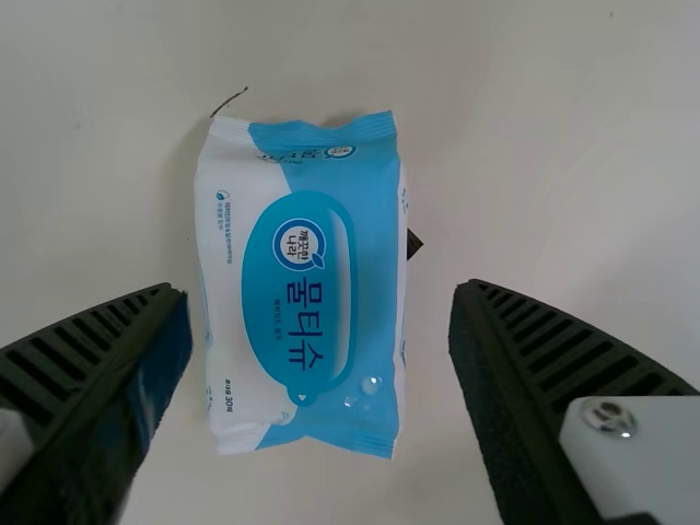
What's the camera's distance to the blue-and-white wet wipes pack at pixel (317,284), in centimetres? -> I'd say 15.7 centimetres.
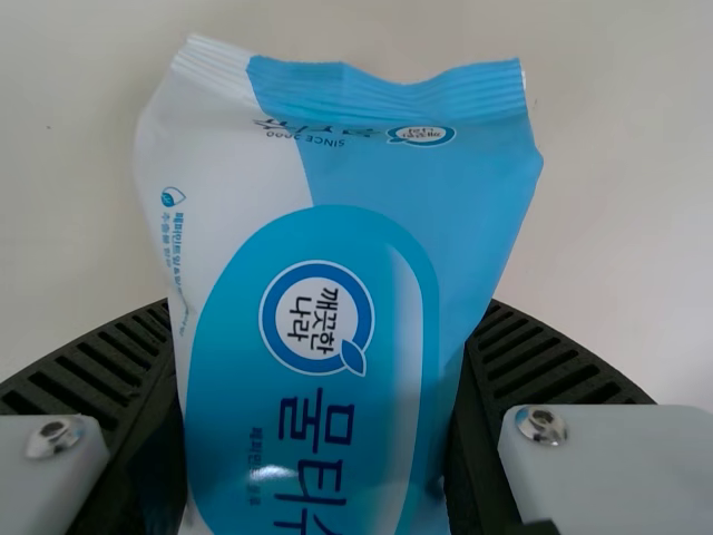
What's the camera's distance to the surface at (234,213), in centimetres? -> I'd say 8.1 centimetres.
